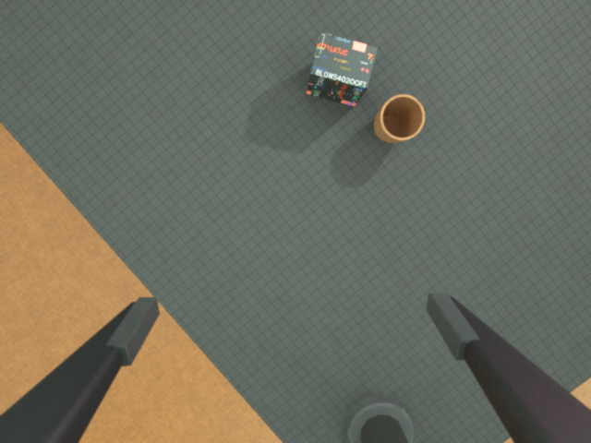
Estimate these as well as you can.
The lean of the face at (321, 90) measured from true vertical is 0 deg.
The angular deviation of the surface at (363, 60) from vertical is 90 deg.
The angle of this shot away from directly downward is 5 deg.
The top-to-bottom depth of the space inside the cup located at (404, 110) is 5.8 centimetres.
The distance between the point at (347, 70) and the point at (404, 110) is 10.0 centimetres.
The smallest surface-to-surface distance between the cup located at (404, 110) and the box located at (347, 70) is 2.6 centimetres.
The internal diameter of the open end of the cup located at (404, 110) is 4.6 centimetres.
